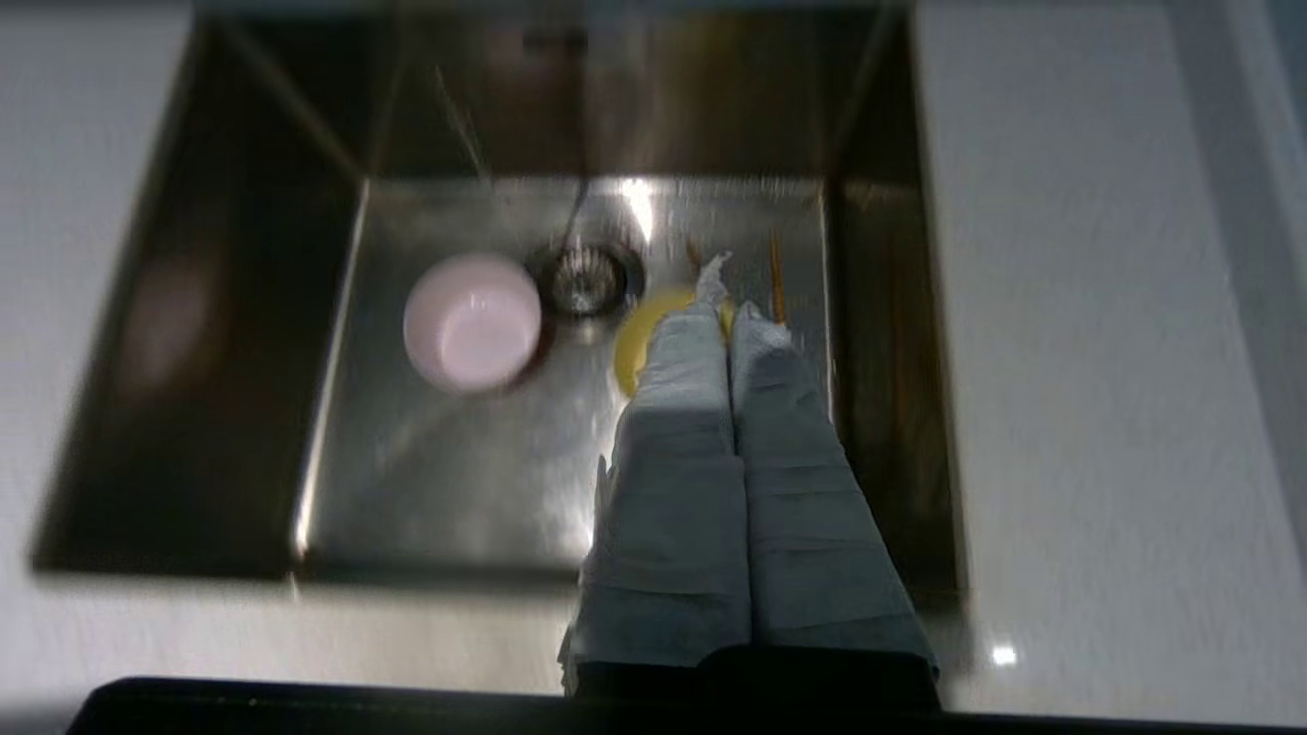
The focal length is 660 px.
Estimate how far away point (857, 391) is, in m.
0.534
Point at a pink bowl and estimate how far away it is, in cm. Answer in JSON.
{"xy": [474, 299], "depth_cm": 61.6}
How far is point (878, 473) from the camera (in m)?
0.466
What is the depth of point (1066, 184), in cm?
38.6
